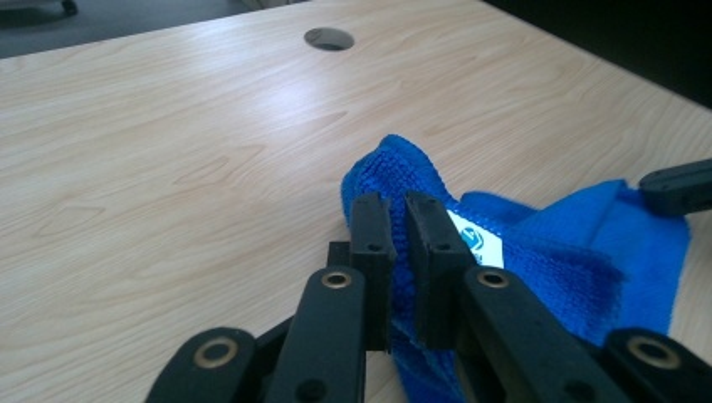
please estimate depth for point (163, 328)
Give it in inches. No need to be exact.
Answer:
Approx. 6 in
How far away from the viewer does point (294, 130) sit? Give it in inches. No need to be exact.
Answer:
Approx. 10 in
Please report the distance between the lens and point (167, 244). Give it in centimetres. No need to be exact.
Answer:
Approx. 19 cm
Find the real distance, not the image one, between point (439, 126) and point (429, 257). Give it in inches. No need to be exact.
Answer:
Approx. 9 in
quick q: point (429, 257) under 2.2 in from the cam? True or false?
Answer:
False
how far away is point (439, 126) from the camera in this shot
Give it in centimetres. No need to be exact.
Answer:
Approx. 28 cm
